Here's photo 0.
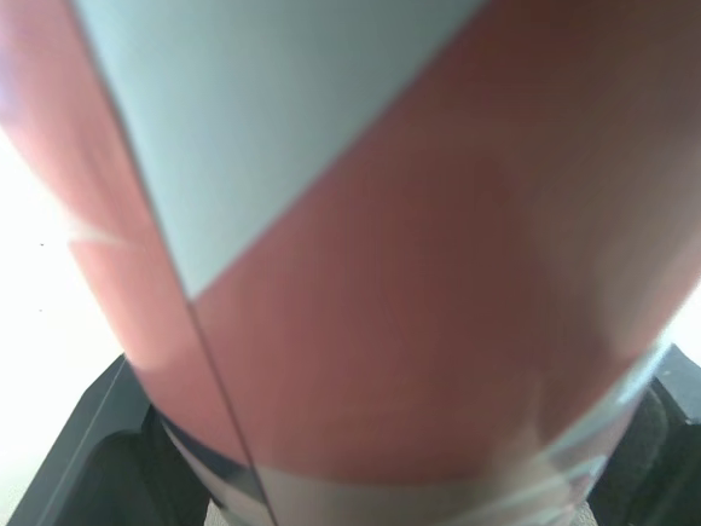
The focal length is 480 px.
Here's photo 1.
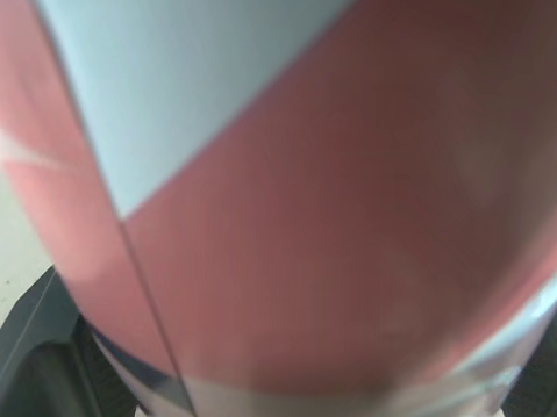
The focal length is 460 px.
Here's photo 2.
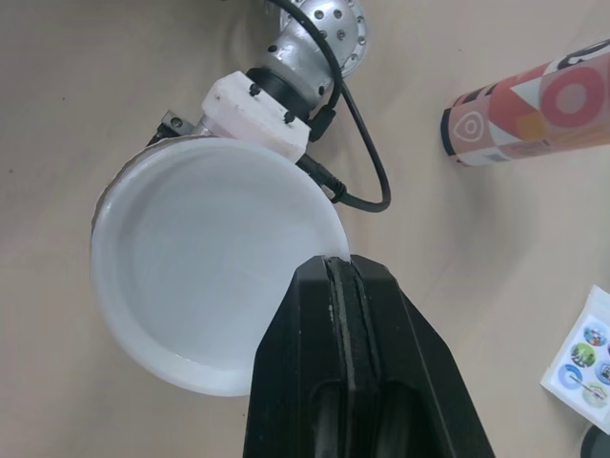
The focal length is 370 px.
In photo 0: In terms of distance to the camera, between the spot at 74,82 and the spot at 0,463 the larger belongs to the spot at 0,463.
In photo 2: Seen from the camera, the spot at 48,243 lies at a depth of 212 mm.
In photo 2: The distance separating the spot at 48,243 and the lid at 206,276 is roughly 162 mm.
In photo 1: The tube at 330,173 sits 45 mm from the camera.
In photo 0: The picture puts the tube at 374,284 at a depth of 47 mm.
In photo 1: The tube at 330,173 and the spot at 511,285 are 29 mm apart.
